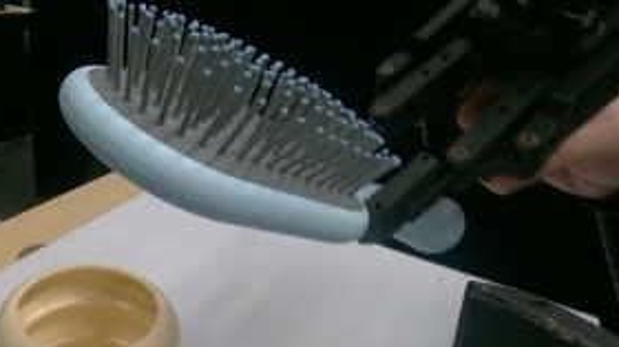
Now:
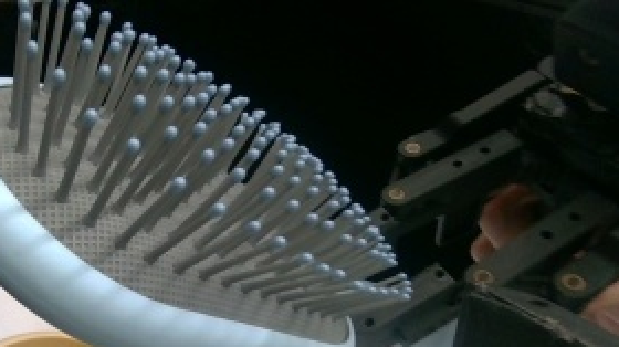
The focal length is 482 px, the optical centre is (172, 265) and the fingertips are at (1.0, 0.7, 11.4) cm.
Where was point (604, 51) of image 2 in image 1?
out of view
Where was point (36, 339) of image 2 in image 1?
[71, 271]
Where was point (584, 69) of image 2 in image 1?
out of view
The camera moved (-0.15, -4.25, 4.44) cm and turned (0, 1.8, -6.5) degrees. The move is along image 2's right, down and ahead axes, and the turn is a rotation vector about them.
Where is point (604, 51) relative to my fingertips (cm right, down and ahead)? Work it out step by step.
In image 1: out of view, so can't triangulate
Depth by eye ≈ 12.7 cm
Right of the camera = (x - centre x) × depth / focal length = (604 - 172) × 12.7 / 482 = 11.4 cm
Down from the camera = (y - centre y) × depth / focal length = (51 - 265) × 12.7 / 482 = -5.6 cm
Offset = (right, down, depth) - fingertips = (11.4, -5.6, 12.7) - (1.0, 0.7, 11.4) = (10.4, -6.3, 1.3) cm
If I closed now, would that point be between the fingertips? no
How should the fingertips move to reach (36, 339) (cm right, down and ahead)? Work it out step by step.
In image 1: (71, 271)
Lens distortion: small
Without the rotation = (71, 271) rotated by (0, -1.8, 6.5) degrees = (55, 259)
Shift in y = 259 - 339 = -80 px
Pixels from centre = 259 - 265 = -6 px
Depth = (focal length × move down - pixels from centre × move ahead) / shift = (482 × (-4.25) - (-6) × 4.44) / (-80) = (-2048.5 - (-26.64)) / (-80) = -2021.86 / (-80) = 25.3 cm
Right of the camera = (x - centre x) × depth / focal length = (36 - 172) × 25.3 / 482 = -7.1 cm
Down from the camera = (y - centre y) × depth / focal length = (339 - 265) × 25.3 / 482 = 3.9 cm
Offset = (right, down, depth) - fingertips = (-7.1, 3.9, 25.3) - (1.0, 0.7, 11.4) = (-8.1, 3.2, 13.9) cm
If I closed now, would that point be between the fingertips? no
